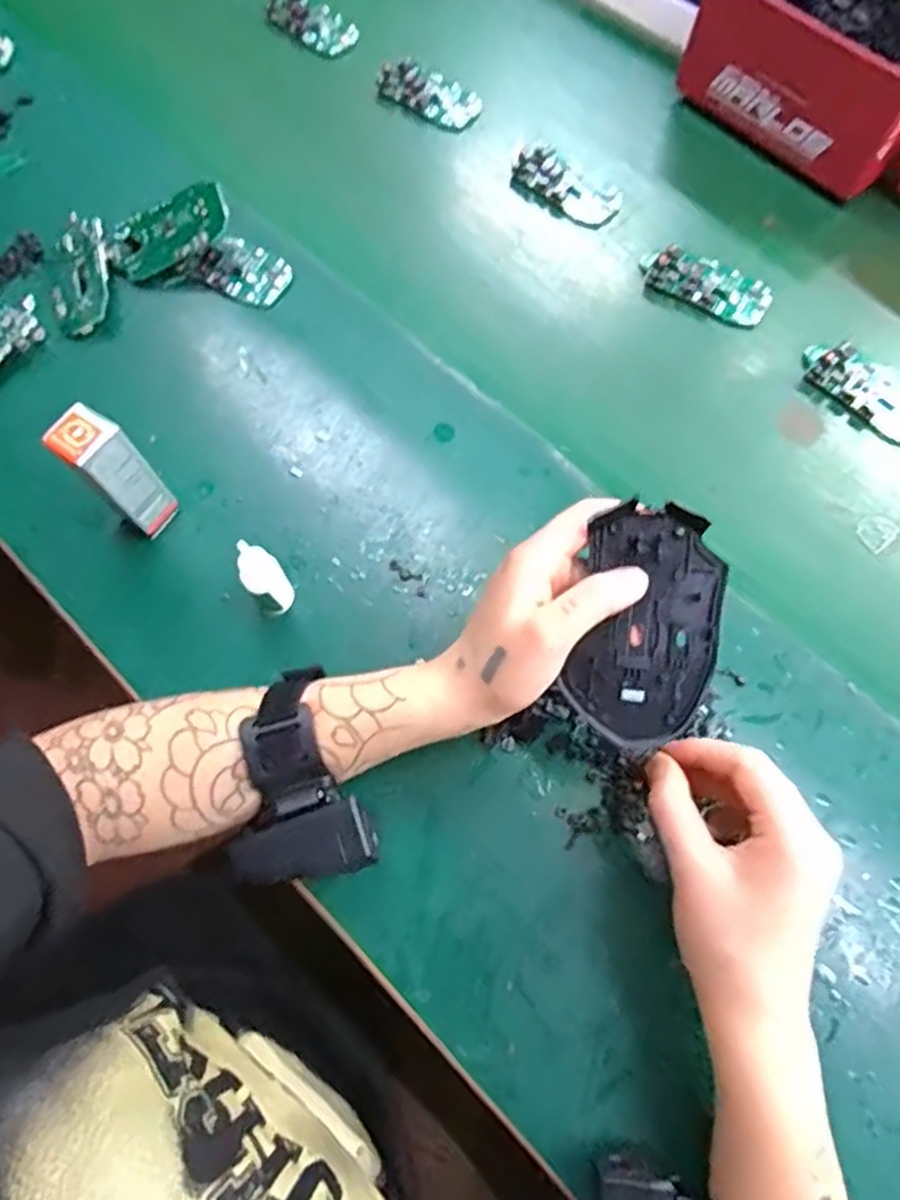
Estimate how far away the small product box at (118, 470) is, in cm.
41.7
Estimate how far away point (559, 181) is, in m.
0.569
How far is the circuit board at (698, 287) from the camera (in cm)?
53.7
